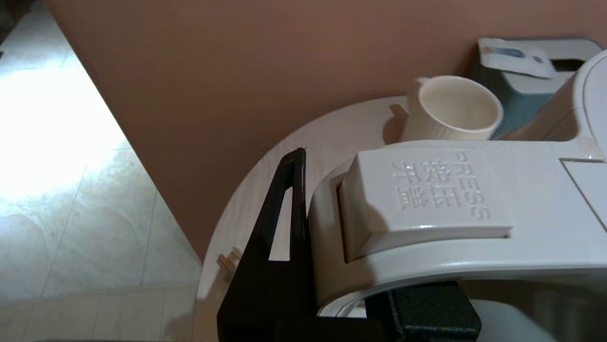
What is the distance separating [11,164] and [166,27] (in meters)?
1.45

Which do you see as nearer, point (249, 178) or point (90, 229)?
point (249, 178)

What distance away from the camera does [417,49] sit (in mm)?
455

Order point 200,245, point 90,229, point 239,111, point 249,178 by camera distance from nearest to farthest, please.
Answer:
1. point 249,178
2. point 239,111
3. point 200,245
4. point 90,229

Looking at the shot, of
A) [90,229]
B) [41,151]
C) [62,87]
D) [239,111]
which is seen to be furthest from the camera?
[62,87]

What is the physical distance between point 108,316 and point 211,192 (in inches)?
27.81

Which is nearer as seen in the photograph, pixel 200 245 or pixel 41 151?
pixel 200 245

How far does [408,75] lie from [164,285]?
102.4 cm

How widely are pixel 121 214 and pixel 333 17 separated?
117.7 cm

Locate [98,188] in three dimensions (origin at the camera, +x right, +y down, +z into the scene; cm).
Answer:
(-82.3, 7.2, 131.6)

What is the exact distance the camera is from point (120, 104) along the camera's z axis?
47.6 centimetres

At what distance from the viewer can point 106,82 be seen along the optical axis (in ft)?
1.45

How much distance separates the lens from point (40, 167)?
4.481ft

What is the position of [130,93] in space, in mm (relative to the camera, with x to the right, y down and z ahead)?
(-242, -108, 463)

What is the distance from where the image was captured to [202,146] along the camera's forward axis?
566 mm

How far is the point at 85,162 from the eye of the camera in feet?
4.55

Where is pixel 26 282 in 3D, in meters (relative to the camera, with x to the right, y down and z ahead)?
(-0.936, 0.378, 1.091)

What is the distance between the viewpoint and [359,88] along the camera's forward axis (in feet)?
1.64

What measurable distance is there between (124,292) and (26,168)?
75.1 centimetres

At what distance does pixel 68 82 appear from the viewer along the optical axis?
166.9cm

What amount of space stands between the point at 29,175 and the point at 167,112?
4.127 ft

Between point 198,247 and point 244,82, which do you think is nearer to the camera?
point 244,82

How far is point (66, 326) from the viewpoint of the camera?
1020 mm
